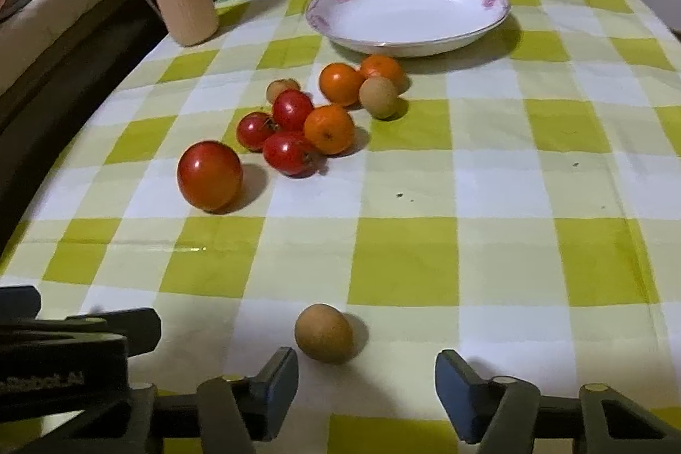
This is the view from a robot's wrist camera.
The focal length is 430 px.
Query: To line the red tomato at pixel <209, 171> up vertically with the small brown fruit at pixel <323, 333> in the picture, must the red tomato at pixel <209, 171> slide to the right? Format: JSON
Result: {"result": "yes"}
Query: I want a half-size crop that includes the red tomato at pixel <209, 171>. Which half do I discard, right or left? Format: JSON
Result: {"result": "right"}
